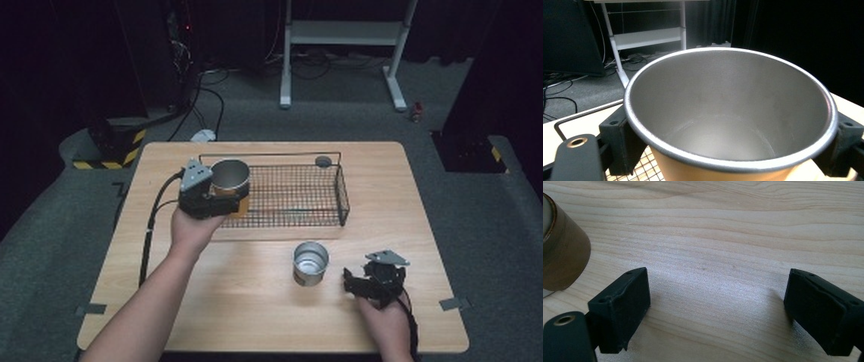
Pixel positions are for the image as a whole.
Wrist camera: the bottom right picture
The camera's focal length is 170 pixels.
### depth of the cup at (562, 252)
0.095 m

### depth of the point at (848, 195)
0.144 m

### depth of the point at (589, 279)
0.107 m

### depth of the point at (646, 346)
0.090 m

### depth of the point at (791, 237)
0.123 m

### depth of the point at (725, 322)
0.095 m

